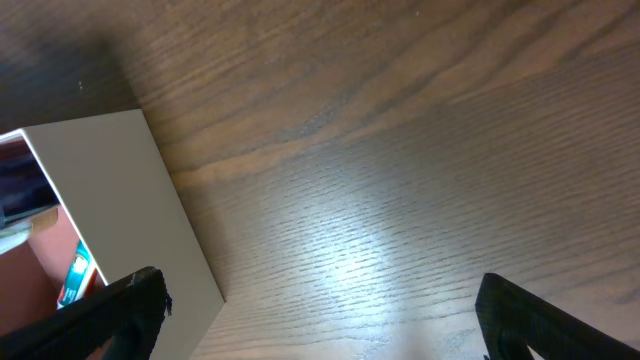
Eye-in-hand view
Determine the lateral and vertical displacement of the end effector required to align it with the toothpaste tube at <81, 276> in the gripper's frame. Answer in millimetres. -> Shift 219 mm left and 135 mm down.
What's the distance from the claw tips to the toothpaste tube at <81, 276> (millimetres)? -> Close to 303 mm.
